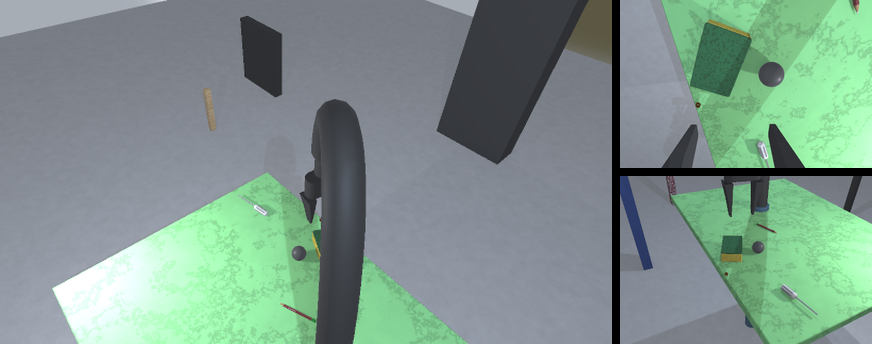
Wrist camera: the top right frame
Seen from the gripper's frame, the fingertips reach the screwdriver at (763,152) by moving 2.8in right, 8.4in down and 5.3in forward.
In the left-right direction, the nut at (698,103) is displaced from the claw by 2.8in left.
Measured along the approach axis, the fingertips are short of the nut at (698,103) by 5.8in.
